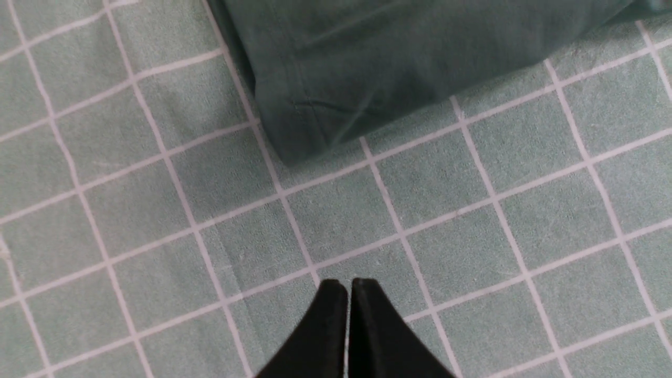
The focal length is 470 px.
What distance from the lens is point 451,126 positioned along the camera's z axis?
232 mm

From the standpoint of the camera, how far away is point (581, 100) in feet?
0.752

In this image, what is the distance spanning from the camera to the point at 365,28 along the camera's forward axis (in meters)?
0.225

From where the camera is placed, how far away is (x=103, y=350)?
0.786 feet

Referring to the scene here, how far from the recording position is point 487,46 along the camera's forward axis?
0.207 metres

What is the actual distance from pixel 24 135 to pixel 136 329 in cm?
11.5

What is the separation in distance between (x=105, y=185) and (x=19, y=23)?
9.7 centimetres

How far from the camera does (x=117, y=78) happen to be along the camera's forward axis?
0.242m

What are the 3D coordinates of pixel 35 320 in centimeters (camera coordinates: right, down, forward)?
(-15.4, 6.4, 24.2)

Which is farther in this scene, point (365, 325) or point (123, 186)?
point (123, 186)

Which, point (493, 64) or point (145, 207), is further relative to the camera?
point (145, 207)

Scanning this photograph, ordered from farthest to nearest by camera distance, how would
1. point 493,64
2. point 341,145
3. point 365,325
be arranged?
point 341,145, point 493,64, point 365,325

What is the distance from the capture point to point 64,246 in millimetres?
242

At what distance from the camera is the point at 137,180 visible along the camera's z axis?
0.240 meters

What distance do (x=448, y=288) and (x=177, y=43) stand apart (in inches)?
7.18

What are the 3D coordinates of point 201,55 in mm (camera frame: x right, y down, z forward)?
(-69, -71, 241)

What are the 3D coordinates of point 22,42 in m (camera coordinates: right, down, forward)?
(-0.164, -0.079, 0.246)

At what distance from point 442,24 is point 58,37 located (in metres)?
0.194

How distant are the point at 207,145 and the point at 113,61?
2.58 inches

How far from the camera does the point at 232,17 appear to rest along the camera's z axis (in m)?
0.240

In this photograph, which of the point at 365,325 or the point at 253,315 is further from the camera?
the point at 253,315

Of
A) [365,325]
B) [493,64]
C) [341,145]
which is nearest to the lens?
[365,325]

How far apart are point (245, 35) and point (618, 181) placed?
0.195 metres
